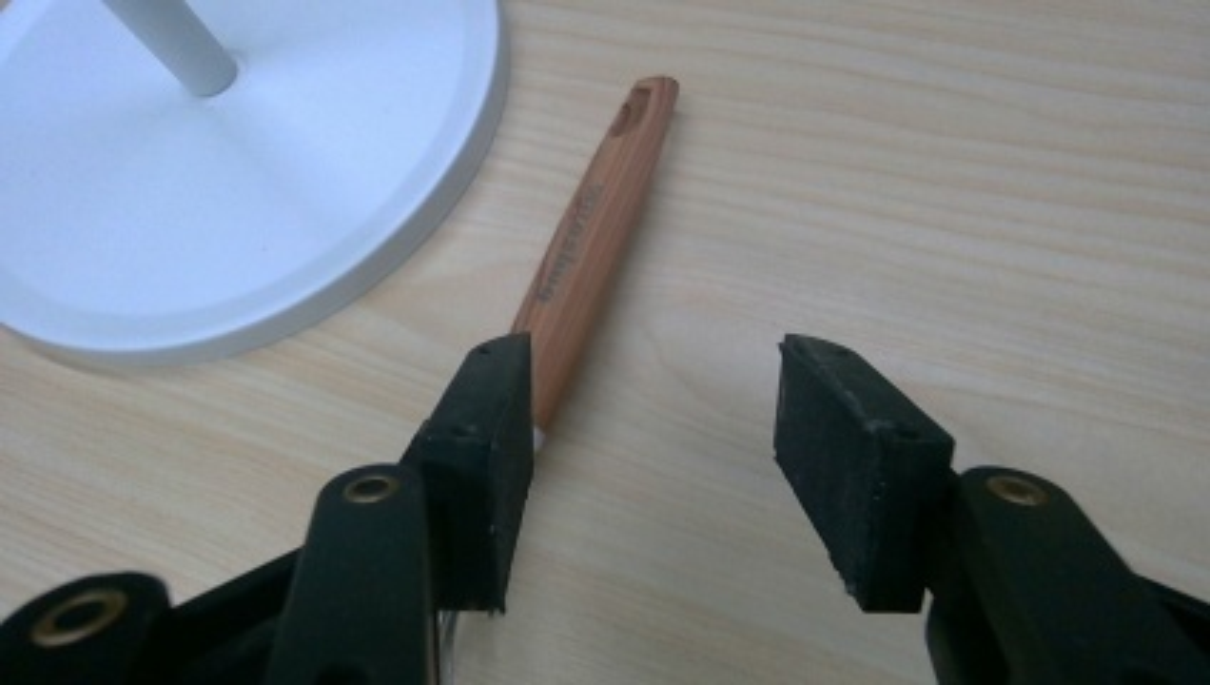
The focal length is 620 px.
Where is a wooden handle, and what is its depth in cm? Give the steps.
Position in the image: (560, 306)
Opposite edges: (557, 233), (617, 259)
Apparent size = sqrt((617 - 557)^2 + (259 - 233)^2) = 65 px
Physical size: about 1.8 cm
Depth = focal length * physical size / apparent size = 620 * 1.8 / 65 = 17.2 cm
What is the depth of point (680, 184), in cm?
19.6
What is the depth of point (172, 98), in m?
0.221
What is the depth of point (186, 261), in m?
0.196
